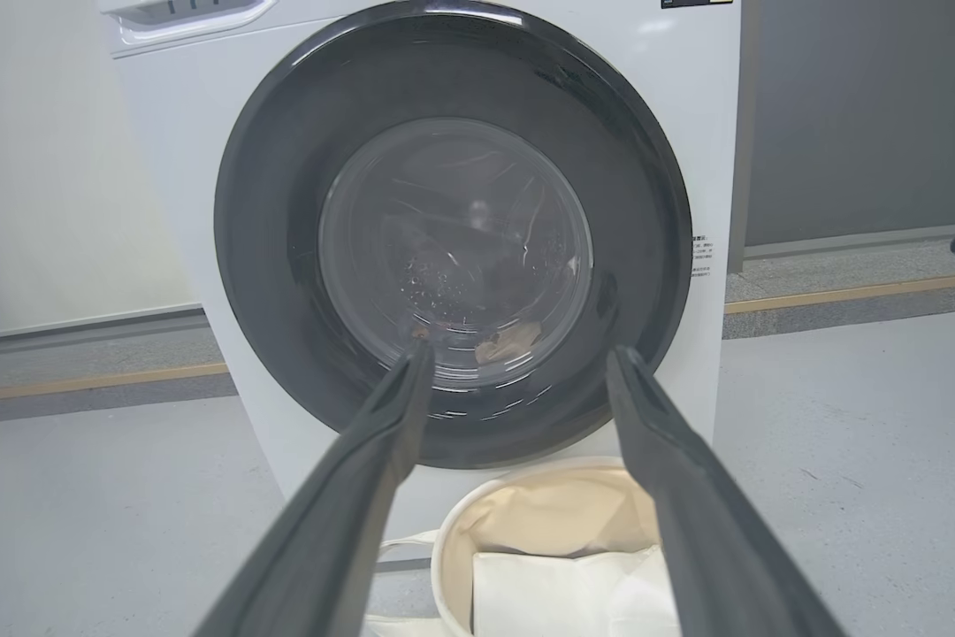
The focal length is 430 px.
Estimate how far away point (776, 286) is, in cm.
137.0
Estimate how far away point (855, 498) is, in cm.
74.8
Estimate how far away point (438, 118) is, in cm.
43.2
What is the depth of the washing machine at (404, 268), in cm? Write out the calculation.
Real size ≈ 61.2 cm
Edge pixels: (187, 268), (724, 268)
Size in pixels = 724 - 187 = 537 px
Distance = focal length · real size / size in pixels = 430 · 61.2 / 537 = 49.0 cm
